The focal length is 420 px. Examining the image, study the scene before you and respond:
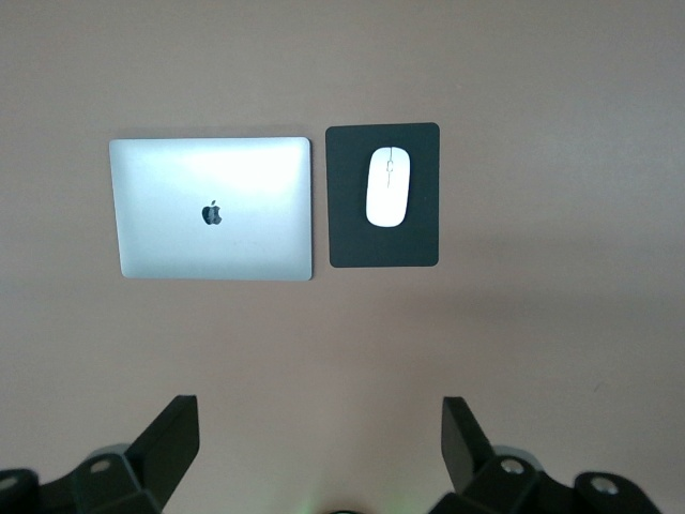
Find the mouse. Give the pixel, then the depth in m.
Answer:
(387, 185), 0.598 m

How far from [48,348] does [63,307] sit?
0.080 m

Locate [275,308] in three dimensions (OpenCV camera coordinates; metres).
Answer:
(-0.111, 0.075, 0.656)

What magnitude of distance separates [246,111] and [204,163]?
98 mm

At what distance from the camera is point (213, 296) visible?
0.658 metres

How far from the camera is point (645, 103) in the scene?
0.570 meters

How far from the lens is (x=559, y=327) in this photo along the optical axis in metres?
0.635

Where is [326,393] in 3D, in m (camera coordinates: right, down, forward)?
(-0.031, 0.216, 0.678)

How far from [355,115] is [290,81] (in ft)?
0.344

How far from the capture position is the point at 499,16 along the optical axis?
0.562 metres

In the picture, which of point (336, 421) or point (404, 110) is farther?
point (336, 421)

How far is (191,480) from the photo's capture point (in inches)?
28.47

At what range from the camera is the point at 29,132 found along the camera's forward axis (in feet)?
2.062

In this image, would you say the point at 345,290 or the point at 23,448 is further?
the point at 23,448

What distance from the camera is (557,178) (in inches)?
23.45

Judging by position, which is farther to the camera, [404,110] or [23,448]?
[23,448]

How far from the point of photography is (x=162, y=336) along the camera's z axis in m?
0.676

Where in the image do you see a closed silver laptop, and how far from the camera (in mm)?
[212, 208], 626 mm

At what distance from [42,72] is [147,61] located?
0.531 feet
